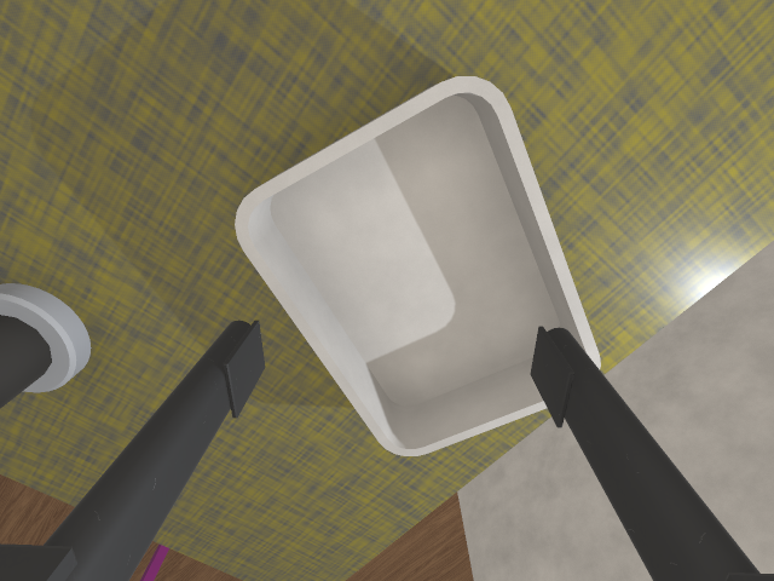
end effector aim correction toward pixel (346, 6):
32 mm left; 127 mm up.
wrist-cam TCP alignment to pixel (393, 13):
5 mm left; 123 mm up.
end effector lateral offset to the bin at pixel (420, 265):
16 mm right.
approach-axis distance from the jaw tips to the bin:
170 mm.
TCP approach offset of pixel (346, 6):
167 mm.
